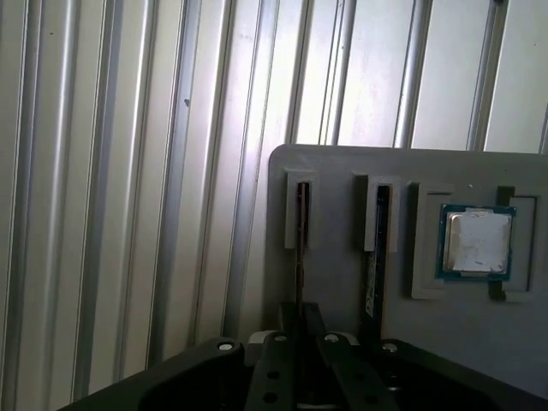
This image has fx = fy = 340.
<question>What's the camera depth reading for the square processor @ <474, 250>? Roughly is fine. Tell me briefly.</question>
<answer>The square processor @ <474, 250> sits about 166 millimeters away.</answer>
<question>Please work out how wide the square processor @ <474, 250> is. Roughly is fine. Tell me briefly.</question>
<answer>It's about 36 millimeters across.</answer>
